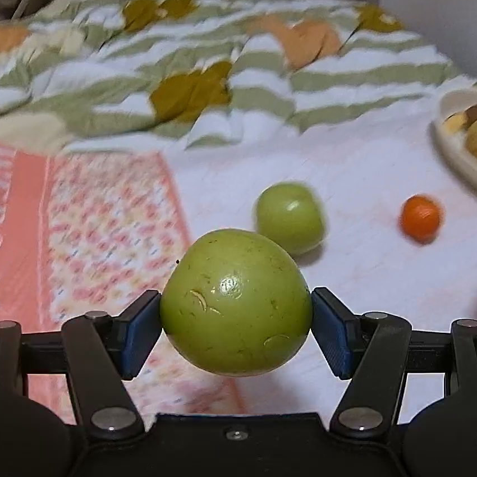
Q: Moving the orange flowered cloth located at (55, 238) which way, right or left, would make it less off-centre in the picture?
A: right
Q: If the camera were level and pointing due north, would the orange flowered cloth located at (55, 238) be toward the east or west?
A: west
